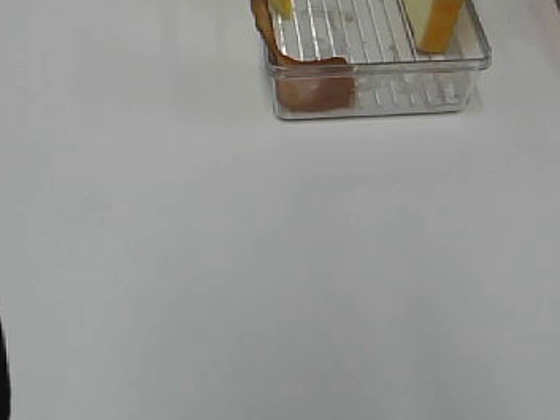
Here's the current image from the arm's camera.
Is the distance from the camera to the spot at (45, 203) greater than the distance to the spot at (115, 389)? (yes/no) Yes.
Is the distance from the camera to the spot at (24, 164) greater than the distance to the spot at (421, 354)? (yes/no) Yes.
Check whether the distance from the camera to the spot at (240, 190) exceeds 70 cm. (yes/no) No.
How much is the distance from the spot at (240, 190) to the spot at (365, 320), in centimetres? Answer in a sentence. The 3D distance between the spot at (240, 190) and the spot at (365, 320) comes to 10.5 cm.
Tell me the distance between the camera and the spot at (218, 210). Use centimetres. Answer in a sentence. The z-distance from the camera to the spot at (218, 210) is 43.8 cm.
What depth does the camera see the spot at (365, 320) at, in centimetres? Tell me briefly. The camera depth at the spot at (365, 320) is 40.1 cm.
